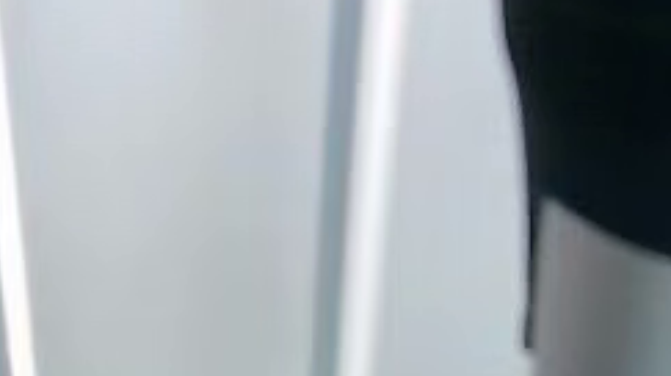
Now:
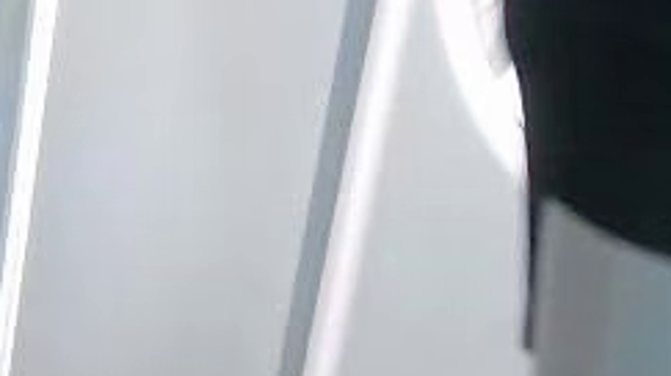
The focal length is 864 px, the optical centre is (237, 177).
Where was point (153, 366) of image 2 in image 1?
[178, 185]
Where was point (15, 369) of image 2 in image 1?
[30, 212]
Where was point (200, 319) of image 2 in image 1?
[220, 125]
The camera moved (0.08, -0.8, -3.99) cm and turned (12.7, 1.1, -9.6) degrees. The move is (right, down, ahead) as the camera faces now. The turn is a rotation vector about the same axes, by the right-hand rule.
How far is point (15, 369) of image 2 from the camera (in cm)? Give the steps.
In image 1: (30, 212)
Lens distortion: small
With the camera's turn undone = (30, 212) rotated by (-12.7, -1.1, 9.6) degrees = (-14, 370)
Disparity in x = -14 - 15 = -29 px
Pixels from centre = -14 - 237 = -251 px
Depth = (focal length · move right - pixels from centre · move ahead) / disparity = (864 · 0.08 - (-251) · (-3.99)) / (-29) = (69.12 - 1001.49) / (-29) = -932.37 / (-29) = 32.2 cm
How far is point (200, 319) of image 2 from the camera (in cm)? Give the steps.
In image 1: (220, 125)
Lens distortion: small
With the camera's turn undone = (220, 125) rotated by (-12.7, -1.1, 9.6) degrees = (196, 313)
Disparity in y = 313 - 319 = -6 px, too small to triangulate
Depth ≈ 28.6 cm
